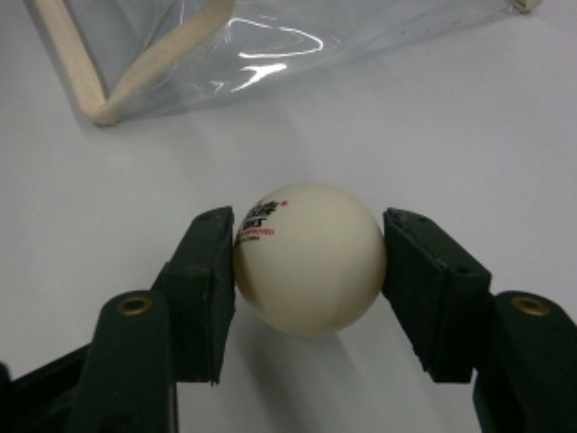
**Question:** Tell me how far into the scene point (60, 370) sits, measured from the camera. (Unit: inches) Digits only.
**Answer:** 2.5

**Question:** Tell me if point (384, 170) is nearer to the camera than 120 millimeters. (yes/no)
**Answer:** no

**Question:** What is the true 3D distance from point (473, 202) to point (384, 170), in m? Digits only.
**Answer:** 0.038

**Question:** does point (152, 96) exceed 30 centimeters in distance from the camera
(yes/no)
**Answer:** no

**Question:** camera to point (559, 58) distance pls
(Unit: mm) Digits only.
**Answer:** 213

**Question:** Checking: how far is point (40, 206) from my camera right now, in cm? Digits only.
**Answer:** 13.3

